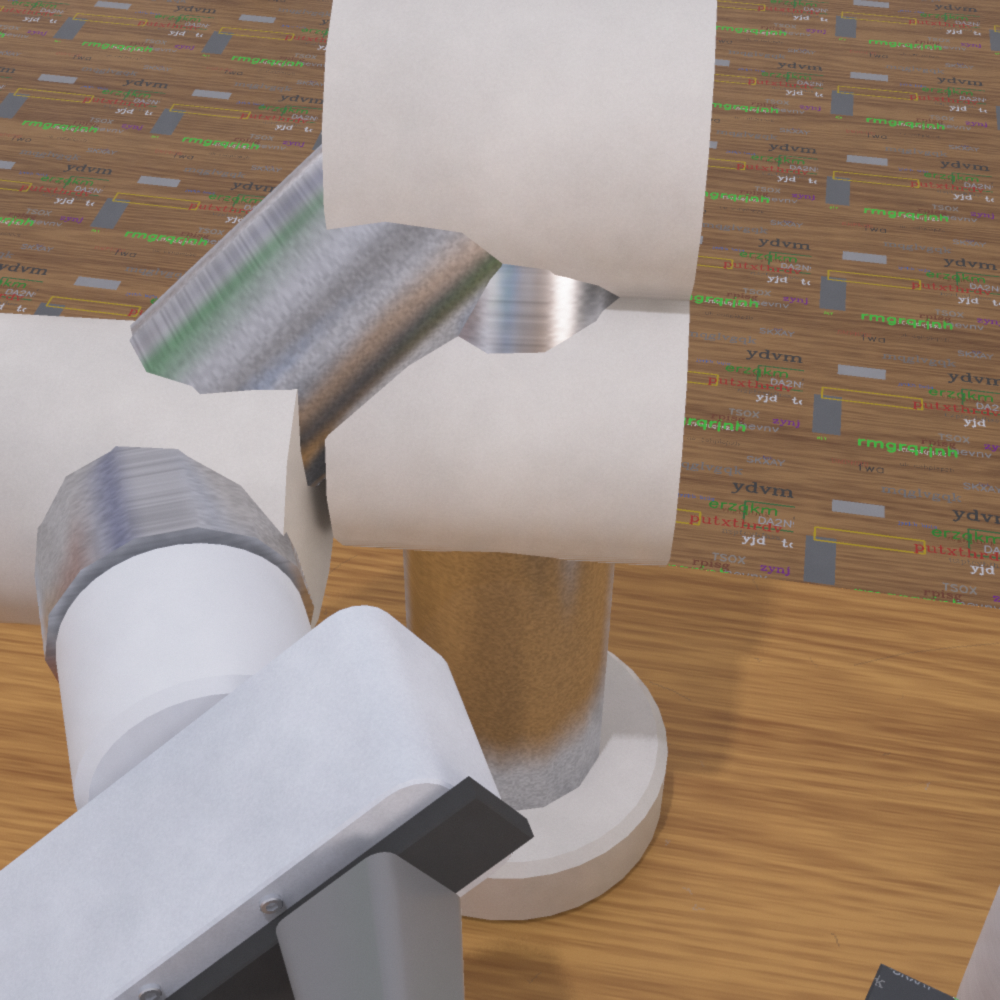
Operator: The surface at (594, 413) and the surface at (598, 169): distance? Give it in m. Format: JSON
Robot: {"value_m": 0.069}
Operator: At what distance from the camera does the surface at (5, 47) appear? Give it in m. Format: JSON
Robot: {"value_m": 2.341}
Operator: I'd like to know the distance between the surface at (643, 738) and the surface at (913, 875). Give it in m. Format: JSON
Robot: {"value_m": 0.113}
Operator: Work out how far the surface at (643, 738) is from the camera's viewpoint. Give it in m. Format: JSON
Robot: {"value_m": 0.609}
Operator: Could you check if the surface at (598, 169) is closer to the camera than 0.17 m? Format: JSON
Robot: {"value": false}
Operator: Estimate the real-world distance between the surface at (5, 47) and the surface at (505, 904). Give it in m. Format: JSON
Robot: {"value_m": 2.062}
